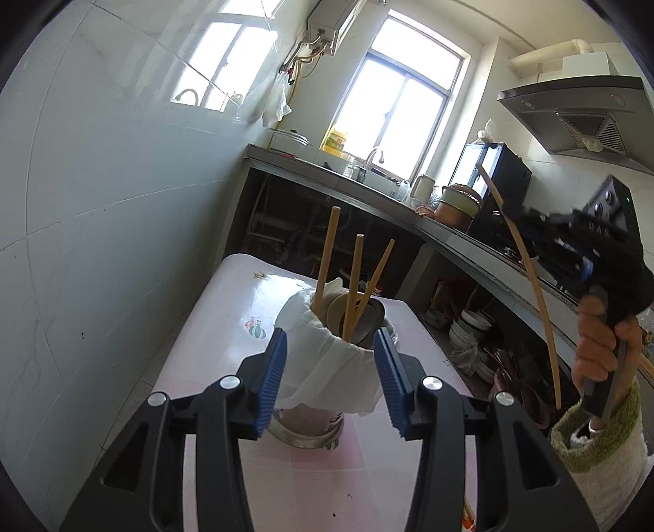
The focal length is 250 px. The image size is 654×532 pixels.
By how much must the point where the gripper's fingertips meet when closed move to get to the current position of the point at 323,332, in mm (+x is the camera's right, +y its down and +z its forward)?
(-3, 11, 72)

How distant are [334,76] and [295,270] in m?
1.45

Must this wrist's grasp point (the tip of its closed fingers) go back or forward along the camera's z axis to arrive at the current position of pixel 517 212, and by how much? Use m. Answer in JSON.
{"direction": "forward", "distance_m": 0.037}

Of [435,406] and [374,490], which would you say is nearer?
[435,406]

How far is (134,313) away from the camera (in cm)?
52.8

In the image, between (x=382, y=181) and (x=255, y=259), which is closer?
(x=255, y=259)

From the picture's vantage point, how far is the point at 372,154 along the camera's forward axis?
1.57 meters

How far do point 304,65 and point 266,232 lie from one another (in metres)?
1.25

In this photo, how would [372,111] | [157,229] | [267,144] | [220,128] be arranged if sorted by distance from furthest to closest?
[372,111], [267,144], [220,128], [157,229]

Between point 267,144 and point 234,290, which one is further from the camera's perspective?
point 267,144

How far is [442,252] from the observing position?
1.02 m

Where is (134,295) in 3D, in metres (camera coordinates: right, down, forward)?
(-0.497, 0.051, 0.507)

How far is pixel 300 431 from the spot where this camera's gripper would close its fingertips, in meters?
0.19

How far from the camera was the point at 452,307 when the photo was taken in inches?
45.48

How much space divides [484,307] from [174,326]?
1.56 metres

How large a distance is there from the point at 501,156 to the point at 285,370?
4.815 ft

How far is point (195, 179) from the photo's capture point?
0.67 metres

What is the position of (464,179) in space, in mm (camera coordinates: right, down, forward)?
(865, -608, 1339)

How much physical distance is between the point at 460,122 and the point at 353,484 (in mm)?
2121

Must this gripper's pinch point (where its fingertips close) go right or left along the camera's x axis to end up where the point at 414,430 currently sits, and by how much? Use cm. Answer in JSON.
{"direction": "right", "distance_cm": 2.7}

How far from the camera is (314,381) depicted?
19.9cm

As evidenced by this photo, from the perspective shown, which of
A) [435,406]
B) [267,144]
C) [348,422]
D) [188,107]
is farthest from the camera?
[267,144]

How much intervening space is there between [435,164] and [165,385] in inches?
79.27

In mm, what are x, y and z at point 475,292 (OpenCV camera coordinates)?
(787, 90, 1169)

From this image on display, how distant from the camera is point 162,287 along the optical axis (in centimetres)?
69.1

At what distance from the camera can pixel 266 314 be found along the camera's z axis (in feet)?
1.55

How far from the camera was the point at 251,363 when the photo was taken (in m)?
0.09
